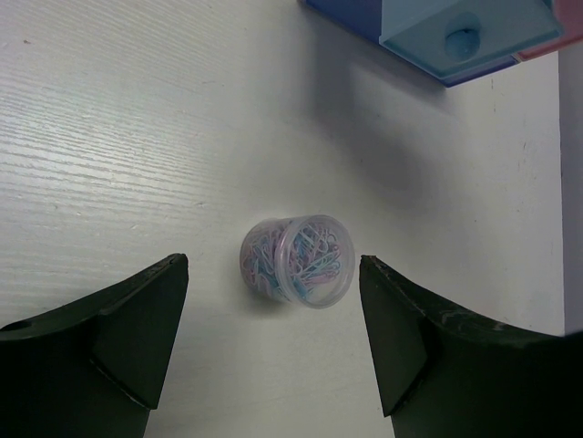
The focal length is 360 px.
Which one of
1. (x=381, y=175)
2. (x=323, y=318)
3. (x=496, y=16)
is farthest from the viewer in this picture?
(x=381, y=175)

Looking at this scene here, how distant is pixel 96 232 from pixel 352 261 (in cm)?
16.0

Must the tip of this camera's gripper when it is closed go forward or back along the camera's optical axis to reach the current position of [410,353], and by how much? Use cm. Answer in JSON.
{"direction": "back", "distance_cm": 6.2}

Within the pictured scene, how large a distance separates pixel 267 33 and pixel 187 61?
75 millimetres

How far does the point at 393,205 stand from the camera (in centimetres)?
35.4

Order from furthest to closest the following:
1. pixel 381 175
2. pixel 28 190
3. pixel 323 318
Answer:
1. pixel 381 175
2. pixel 323 318
3. pixel 28 190

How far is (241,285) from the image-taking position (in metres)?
0.250

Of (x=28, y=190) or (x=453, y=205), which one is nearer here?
(x=28, y=190)

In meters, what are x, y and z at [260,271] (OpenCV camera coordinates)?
(-0.016, 0.032, 0.232)

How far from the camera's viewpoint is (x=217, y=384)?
0.772 feet

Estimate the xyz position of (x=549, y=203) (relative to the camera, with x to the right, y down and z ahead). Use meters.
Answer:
(0.459, -0.034, 0.612)

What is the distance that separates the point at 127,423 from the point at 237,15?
262 mm

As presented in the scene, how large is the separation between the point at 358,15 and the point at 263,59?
0.335 feet

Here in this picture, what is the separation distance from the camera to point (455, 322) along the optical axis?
0.077 meters

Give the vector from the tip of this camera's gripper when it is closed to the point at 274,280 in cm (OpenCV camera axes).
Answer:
(-0.1, 1.9, 7.2)

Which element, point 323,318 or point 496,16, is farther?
point 323,318

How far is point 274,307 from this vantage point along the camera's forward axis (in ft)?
0.869

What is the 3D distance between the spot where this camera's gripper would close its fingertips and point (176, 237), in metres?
0.098

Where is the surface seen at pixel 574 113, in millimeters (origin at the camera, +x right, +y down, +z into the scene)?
(557, -209, 680)

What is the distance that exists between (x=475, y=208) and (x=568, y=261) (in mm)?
352

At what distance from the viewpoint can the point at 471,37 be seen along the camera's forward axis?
0.693 feet

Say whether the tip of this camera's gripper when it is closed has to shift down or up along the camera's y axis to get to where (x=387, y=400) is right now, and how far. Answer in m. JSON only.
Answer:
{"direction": "down", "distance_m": 0.037}

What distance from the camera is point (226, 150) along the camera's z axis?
0.248m

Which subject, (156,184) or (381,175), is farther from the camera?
(381,175)

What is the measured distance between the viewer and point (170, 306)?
0.424 feet

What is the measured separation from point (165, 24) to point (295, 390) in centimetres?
27.2

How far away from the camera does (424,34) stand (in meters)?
0.222
